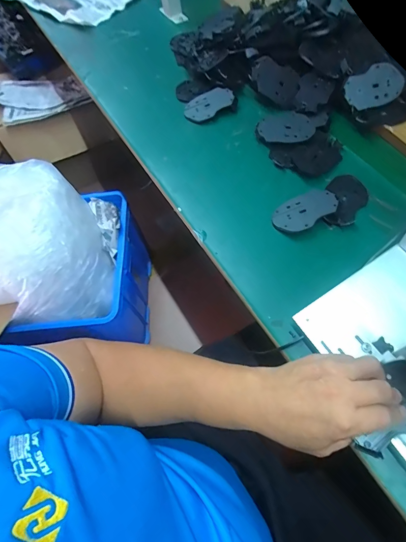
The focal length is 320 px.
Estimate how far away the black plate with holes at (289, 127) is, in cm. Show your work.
Edge pixels: (256, 127), (315, 127)
Actual size ≈ 12.0 cm
Size in the image = 315 - 256 = 59 px
Distance = focal length · actual size / size in the image = 320 · 12.0 / 59 = 65.1 cm
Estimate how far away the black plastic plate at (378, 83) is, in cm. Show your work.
Edge pixels: (346, 101), (402, 73)
Actual size ≈ 12.3 cm
Size in the image = √((402 - 346)² + (101 - 73)²) = 63 px
Distance = focal length · actual size / size in the image = 320 · 12.3 / 63 = 62.5 cm
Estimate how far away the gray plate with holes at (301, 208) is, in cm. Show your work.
Edge pixels: (274, 226), (335, 196)
Actual size ≈ 11.7 cm
Size in the image = √((335 - 274)² + (226 - 196)²) = 68 px
Distance = focal length · actual size / size in the image = 320 · 11.7 / 68 = 55.1 cm
